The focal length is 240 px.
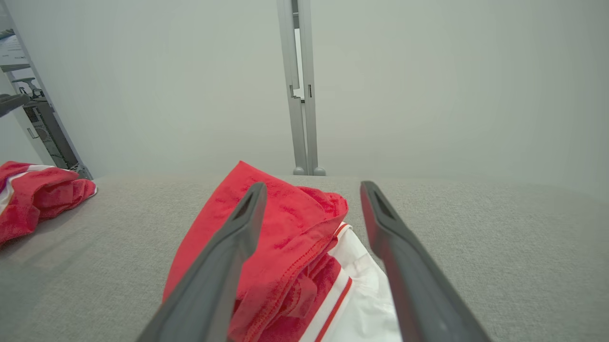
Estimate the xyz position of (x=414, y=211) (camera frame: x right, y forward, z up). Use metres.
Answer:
(0.156, 0.334, -0.059)

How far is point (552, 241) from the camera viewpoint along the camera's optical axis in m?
0.269

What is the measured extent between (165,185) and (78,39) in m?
0.715

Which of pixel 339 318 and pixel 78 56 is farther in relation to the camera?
pixel 78 56

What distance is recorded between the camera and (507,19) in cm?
49.8

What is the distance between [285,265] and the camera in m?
0.133

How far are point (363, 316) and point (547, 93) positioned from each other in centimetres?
71.4

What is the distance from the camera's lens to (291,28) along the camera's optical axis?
0.606 m

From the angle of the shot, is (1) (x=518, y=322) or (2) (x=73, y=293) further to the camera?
(2) (x=73, y=293)

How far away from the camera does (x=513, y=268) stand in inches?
9.47

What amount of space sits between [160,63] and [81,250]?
0.620 meters

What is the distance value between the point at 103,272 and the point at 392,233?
0.350 metres

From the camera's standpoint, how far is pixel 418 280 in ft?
0.211

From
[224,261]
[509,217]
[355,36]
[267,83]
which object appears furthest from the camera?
[267,83]

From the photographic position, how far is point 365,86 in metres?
0.628

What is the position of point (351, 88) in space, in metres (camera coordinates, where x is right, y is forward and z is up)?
(0.127, 0.638, 0.222)

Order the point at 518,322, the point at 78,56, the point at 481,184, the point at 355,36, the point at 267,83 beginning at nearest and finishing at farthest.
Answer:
the point at 518,322 → the point at 481,184 → the point at 355,36 → the point at 267,83 → the point at 78,56

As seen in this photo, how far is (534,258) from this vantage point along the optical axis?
25.0 centimetres

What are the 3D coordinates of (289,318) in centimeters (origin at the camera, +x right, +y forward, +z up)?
(-1.1, 16.5, -10.5)

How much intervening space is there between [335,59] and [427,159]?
38.4cm

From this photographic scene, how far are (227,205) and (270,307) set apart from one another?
0.094 m

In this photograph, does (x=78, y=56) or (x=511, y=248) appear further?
(x=78, y=56)

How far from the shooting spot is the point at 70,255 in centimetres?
30.4
